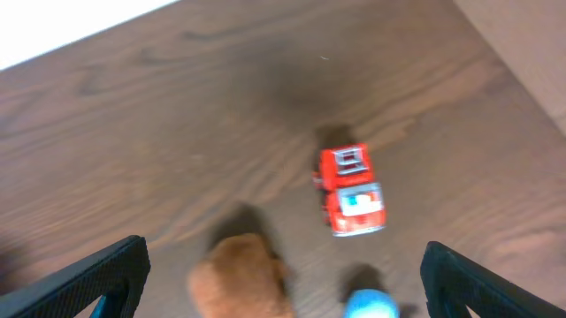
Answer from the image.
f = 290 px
<question>Determine the left-right offset of the brown plush at pixel (236, 277) from the fingertips.
Options: right: 4cm | left: 4cm</question>
<answer>left: 4cm</answer>
<question>How far does the hand have to reach forward to get level with the brown plush at pixel (236, 277)?
Options: 14cm | 25cm</question>
<answer>14cm</answer>
<question>I need the approach-axis distance from the fingertips to the red car at pixel (345, 179).
Options: 11cm | 32cm | 55cm | 19cm</question>
<answer>19cm</answer>
